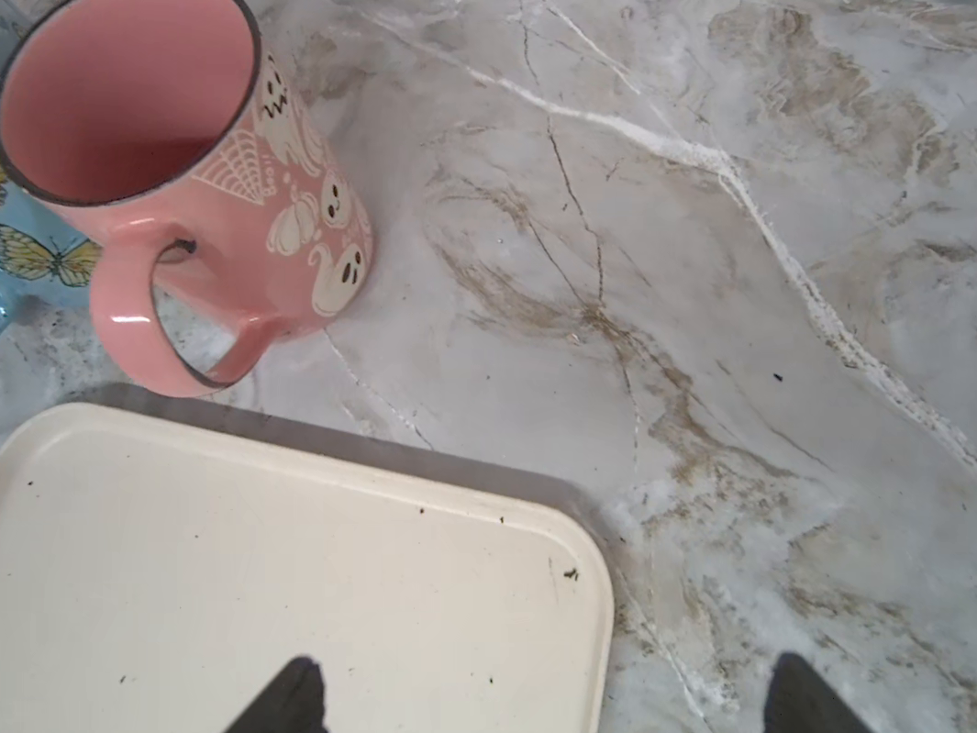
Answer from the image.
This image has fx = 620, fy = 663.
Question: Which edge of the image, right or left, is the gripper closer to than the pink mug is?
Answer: Right

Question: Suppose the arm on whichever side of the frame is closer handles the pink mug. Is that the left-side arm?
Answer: Yes

